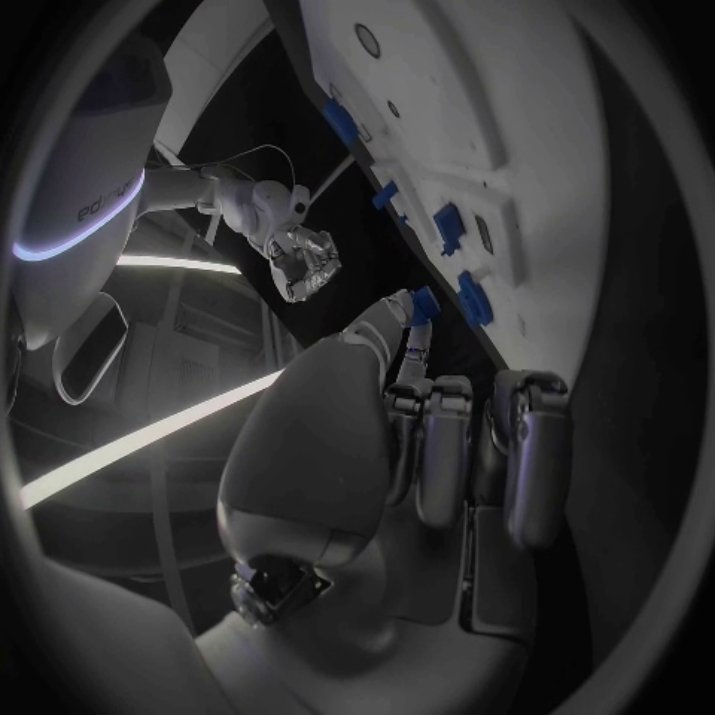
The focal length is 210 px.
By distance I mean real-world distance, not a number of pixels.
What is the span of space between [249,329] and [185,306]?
107.7 centimetres

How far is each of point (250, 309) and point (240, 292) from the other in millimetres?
295

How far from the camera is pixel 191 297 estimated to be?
84.93 inches

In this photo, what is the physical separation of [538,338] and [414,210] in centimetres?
20.0

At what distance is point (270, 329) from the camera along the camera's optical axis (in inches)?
128.70

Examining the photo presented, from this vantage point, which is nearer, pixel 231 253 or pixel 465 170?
pixel 465 170

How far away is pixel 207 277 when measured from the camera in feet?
7.965

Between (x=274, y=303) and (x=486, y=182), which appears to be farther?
(x=274, y=303)

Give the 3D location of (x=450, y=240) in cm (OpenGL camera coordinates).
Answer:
(7.4, 7.8, -14.4)

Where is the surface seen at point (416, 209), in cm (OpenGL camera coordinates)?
(7.6, 16.2, -23.6)

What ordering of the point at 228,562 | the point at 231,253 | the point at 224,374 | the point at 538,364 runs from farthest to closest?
the point at 224,374, the point at 228,562, the point at 231,253, the point at 538,364

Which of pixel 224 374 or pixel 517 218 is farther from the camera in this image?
pixel 224 374

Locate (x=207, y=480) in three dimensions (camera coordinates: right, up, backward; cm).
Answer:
(-181.1, -115.3, -184.0)

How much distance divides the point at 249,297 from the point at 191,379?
1.657m

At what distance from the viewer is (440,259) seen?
32.9 cm

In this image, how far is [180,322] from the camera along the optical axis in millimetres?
1936

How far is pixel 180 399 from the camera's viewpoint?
1.703m

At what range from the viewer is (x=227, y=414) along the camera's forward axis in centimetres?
224.8

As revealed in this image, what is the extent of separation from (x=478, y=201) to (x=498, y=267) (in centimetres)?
4.2

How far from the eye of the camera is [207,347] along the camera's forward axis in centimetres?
222.4

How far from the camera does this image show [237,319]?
2.817m

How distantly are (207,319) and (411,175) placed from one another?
3.069 meters

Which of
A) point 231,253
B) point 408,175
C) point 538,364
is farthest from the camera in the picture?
point 231,253
